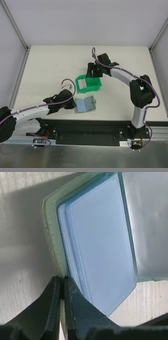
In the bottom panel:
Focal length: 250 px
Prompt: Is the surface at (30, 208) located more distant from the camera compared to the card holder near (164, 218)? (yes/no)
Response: No.

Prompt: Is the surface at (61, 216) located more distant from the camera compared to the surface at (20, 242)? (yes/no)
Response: No.

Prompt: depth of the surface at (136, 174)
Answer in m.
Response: 0.17

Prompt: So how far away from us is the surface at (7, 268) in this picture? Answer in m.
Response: 0.16

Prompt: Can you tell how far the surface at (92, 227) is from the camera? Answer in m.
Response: 0.15

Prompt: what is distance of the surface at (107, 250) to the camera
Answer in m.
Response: 0.17

